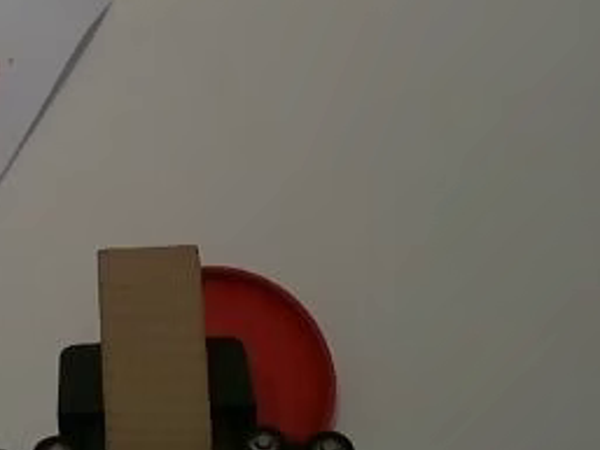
So how far away from us is the stamp at <155, 381> in this picture? Answer: about 15.6 cm
Do you think point <36, 71> or point <17, 411> is closer to the camera? Answer: point <17, 411>
Estimate the camera's range to point <507, 99>. Answer: about 29.2 cm
What's the range from the camera to point <89, 187>? Answer: about 27.5 cm
